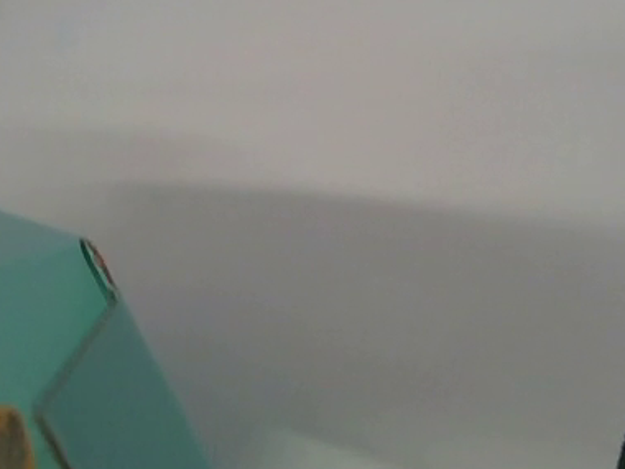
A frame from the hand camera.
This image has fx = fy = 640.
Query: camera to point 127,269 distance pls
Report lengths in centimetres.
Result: 37.0cm
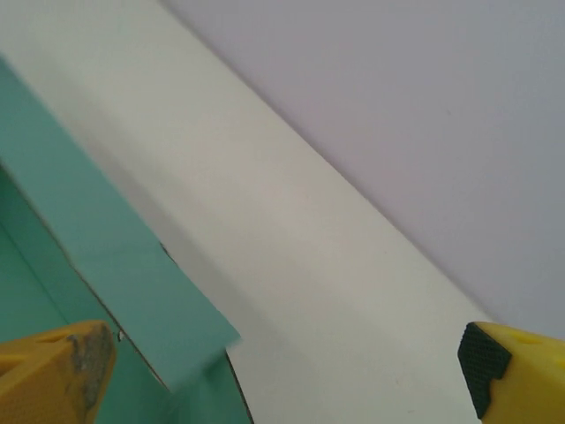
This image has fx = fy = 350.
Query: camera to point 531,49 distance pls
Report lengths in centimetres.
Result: 37.3cm
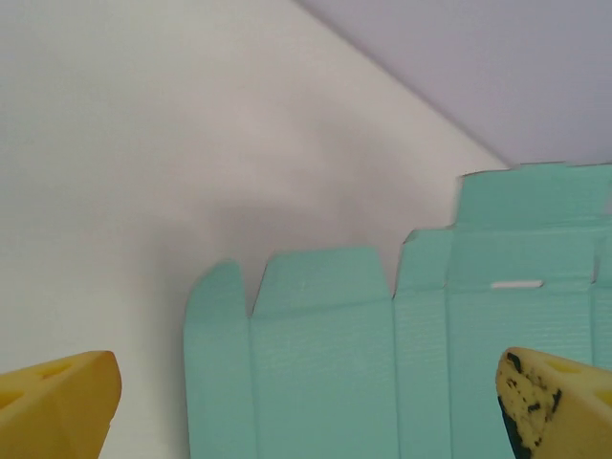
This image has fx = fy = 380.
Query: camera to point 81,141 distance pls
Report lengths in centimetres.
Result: 24.1cm
